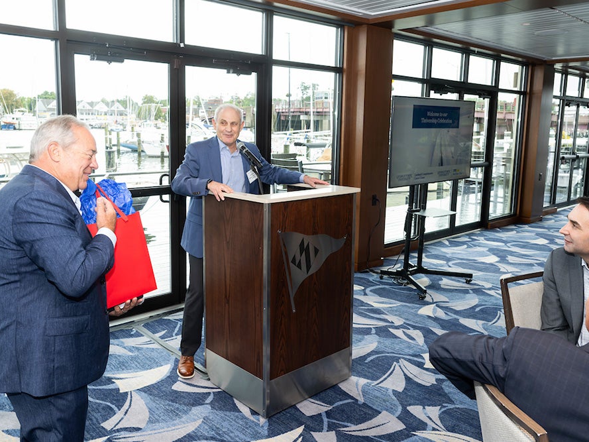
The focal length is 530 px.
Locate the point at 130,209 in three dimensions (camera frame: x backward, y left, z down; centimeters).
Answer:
(-206, 64, -5)

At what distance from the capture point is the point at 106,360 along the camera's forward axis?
6.26 ft

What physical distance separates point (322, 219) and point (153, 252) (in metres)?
2.19

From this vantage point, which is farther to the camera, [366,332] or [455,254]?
[455,254]

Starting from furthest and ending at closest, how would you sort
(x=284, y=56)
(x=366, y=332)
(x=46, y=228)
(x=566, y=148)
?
(x=566, y=148)
(x=284, y=56)
(x=366, y=332)
(x=46, y=228)

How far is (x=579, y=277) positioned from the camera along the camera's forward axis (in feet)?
7.25

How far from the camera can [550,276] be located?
7.55ft

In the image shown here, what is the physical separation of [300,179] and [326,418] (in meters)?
1.46

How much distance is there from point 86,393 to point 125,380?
1.61 meters

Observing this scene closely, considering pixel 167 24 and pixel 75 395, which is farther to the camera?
pixel 167 24

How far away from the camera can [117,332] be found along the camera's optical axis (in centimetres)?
418

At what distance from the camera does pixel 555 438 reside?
135 centimetres

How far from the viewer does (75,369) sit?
175 centimetres

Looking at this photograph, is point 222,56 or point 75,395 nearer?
point 75,395

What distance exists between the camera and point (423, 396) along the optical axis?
3267mm

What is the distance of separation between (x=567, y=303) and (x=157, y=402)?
2.28 meters

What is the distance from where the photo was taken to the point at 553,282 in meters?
2.29

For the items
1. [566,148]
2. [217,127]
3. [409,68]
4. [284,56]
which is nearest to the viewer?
[217,127]

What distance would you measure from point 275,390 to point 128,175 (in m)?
2.31

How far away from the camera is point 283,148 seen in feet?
18.0

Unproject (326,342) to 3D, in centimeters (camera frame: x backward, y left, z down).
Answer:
(-322, -19, 74)

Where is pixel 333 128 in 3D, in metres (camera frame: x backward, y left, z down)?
(-5.97, -0.44, -1.04)

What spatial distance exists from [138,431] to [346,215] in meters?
1.67
